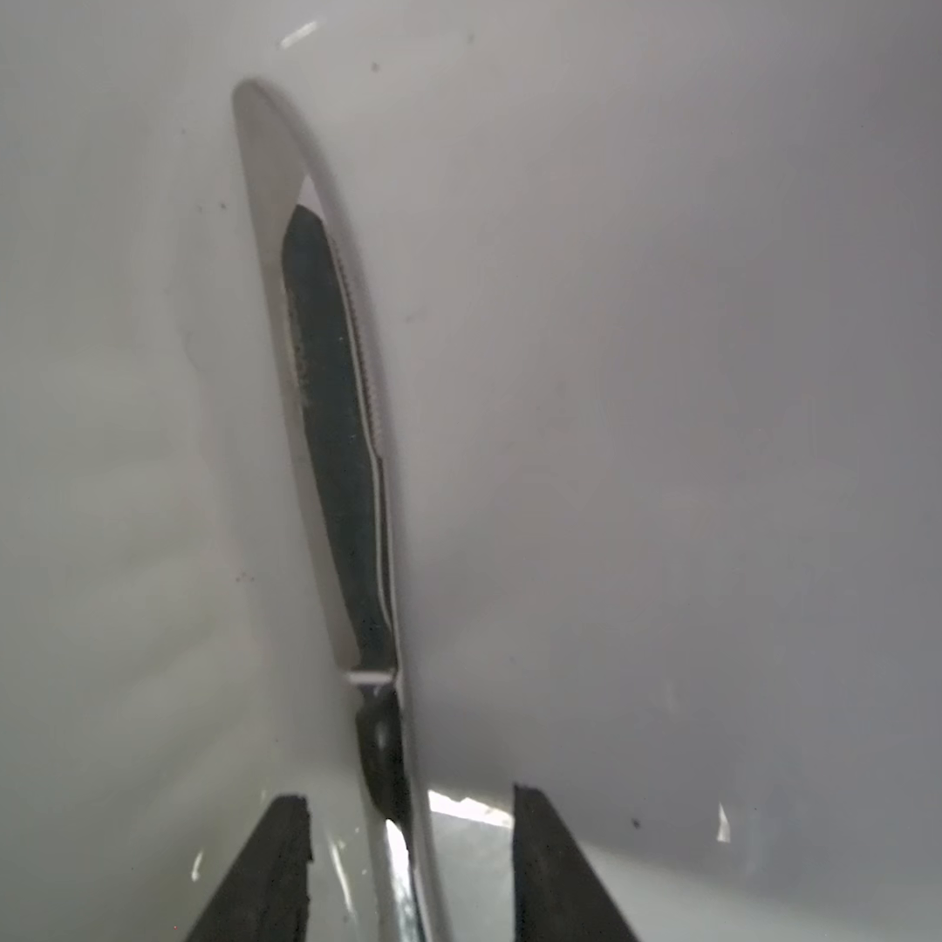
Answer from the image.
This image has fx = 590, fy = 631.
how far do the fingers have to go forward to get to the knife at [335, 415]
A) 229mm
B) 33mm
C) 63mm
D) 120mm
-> B
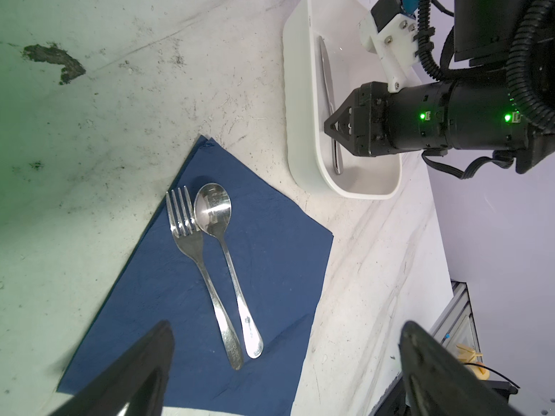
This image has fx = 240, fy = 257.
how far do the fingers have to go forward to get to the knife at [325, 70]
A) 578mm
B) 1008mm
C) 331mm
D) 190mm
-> C
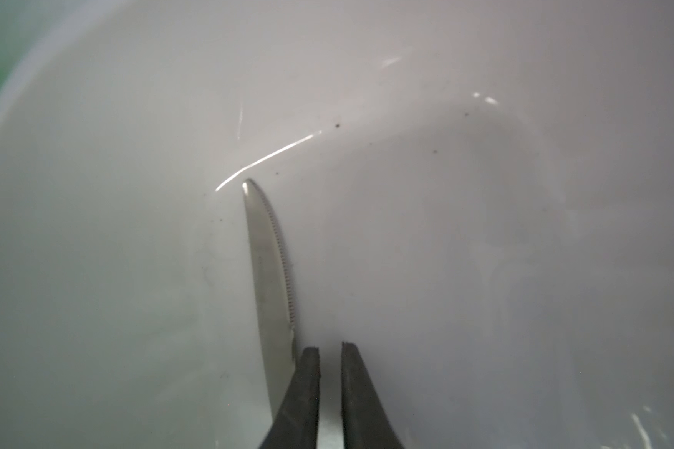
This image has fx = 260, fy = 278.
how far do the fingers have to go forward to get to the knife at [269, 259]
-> 23mm
